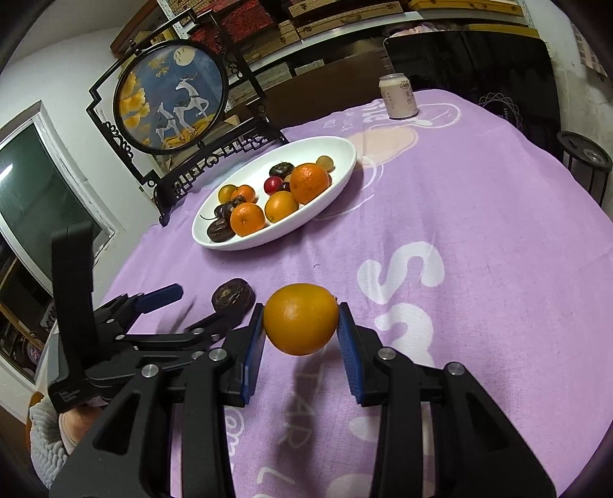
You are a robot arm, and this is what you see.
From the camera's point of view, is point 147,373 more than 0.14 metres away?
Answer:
no
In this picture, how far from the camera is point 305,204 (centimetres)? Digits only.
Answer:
23.9
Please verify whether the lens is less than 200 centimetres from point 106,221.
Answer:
yes
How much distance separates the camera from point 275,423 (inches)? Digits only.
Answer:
4.9
